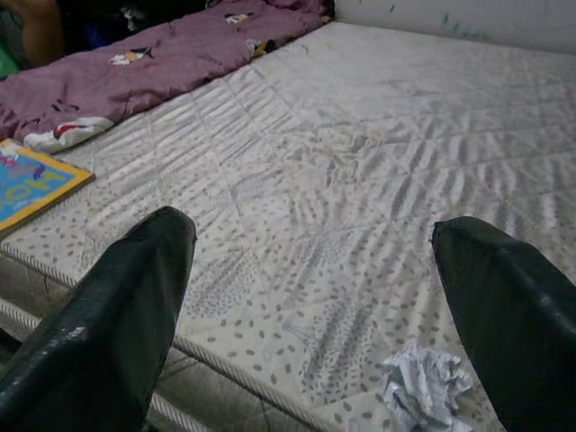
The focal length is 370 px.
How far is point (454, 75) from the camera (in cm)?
96.6
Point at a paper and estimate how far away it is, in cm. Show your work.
Pixel: (427, 380)
Opposite edges: (385, 389), (470, 387)
Size in the image = sqrt((470 - 385)^2 + (389 - 387)^2) = 85 px
True size: about 7.8 cm
Distance from the camera = focal length * true size / size in the image = 370 * 7.8 / 85 = 34.0 cm
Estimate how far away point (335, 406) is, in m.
0.32
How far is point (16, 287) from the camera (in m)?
0.45
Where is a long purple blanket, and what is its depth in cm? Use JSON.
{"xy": [65, 103], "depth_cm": 74.9}
